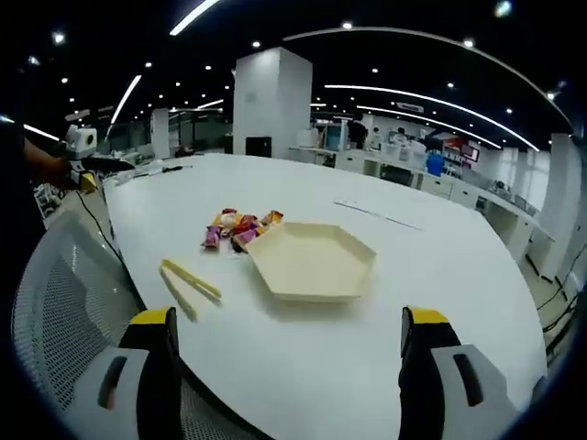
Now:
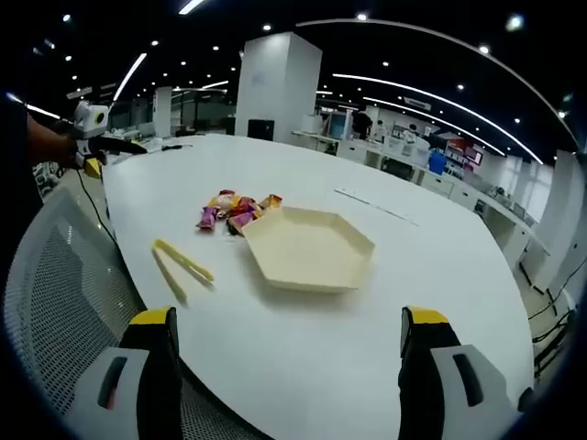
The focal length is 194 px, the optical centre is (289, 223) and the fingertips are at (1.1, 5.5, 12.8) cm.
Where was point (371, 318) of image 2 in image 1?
[375, 325]
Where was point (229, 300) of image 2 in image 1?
[237, 314]
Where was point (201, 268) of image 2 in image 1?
[208, 285]
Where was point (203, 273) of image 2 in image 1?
[211, 290]
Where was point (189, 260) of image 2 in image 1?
[196, 278]
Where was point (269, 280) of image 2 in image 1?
[275, 293]
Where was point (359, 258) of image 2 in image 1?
[361, 267]
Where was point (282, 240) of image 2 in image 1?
[286, 255]
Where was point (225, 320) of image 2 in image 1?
[233, 333]
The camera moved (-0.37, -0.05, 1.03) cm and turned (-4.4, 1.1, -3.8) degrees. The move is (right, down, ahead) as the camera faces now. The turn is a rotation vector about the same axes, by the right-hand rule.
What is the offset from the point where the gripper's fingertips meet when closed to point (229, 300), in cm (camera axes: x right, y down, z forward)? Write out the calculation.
Match in image 1: (237, 314)
Lens distortion: small
Without the rotation = (237, 314) rotated by (4.4, -1.1, 3.8) degrees = (229, 293)
Disparity in y = 293 - 300 = -7 px, too small to triangulate
Estimated depth ~ 22.1 cm
Right of the camera ~ -7.4 cm
Down from the camera ~ 9.6 cm
Offset = (right, down, depth) - fingertips = (-7.4, 9.6, 22.1) - (1.1, 5.5, 12.8) = (-8.5, 4.1, 9.3) cm
Between the fingers? no
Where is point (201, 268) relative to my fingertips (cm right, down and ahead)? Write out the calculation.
Match in image 1: (208, 285)
Lens distortion: small
Without the rotation = (208, 285) rotated by (4.4, -1.1, 3.8) degrees = (202, 264)
Disparity in y = 264 - 268 = -4 px, too small to triangulate
Estimated depth ~ 24.6 cm
Right of the camera ~ -12.3 cm
Down from the camera ~ 6.2 cm
Offset = (right, down, depth) - fingertips = (-12.3, 6.2, 24.6) - (1.1, 5.5, 12.8) = (-13.4, 0.7, 11.8) cm
Between the fingers? no
